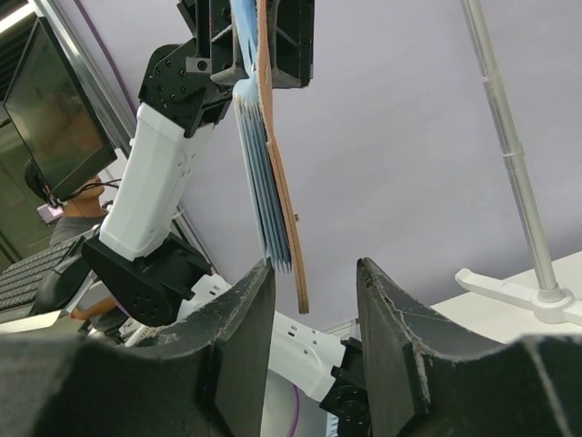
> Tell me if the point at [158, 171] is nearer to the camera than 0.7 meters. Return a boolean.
True
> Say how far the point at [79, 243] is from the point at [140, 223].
0.280 meters
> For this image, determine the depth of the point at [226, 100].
0.383 meters
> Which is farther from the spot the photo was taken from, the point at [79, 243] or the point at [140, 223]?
The point at [79, 243]
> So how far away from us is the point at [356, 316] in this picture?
0.798 meters
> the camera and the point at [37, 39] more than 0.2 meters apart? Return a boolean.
True
